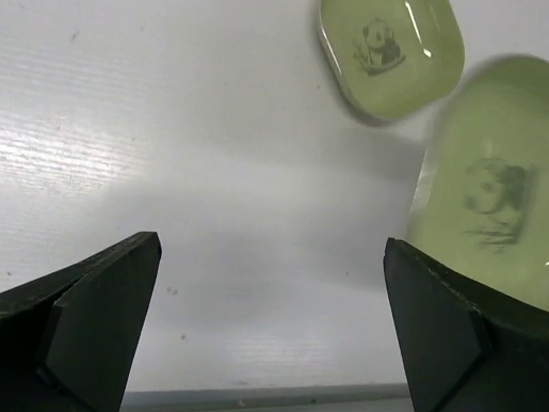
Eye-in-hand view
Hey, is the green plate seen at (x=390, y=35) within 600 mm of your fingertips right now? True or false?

true

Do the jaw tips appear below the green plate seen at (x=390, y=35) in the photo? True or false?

true

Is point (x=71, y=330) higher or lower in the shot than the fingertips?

lower

